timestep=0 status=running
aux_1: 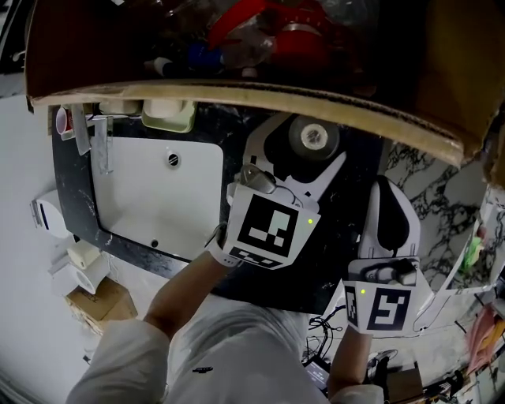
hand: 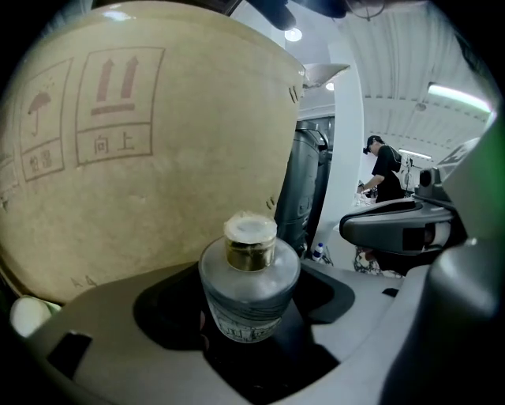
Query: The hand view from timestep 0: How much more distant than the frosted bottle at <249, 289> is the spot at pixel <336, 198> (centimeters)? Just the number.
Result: 84.5
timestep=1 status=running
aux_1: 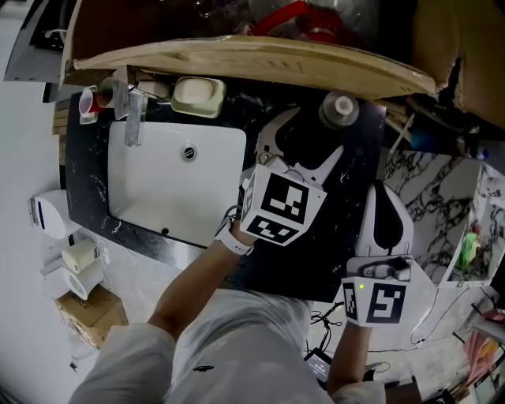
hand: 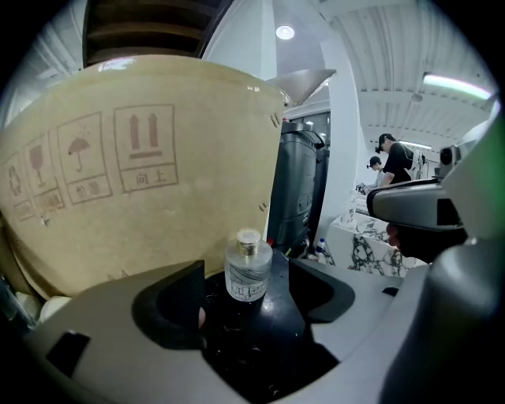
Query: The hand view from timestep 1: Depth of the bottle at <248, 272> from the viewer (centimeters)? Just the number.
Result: 12.4
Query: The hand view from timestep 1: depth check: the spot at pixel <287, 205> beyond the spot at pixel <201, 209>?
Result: Yep
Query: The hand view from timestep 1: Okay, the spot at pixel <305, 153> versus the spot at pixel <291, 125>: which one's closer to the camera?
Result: spot at pixel <291, 125>
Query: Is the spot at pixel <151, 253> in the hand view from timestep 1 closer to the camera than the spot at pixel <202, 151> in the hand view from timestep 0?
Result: Nope
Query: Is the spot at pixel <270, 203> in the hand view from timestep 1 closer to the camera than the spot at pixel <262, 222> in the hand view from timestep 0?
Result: Nope
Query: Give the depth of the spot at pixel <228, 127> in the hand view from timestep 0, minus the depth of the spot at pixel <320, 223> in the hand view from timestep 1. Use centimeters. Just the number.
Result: -99.8
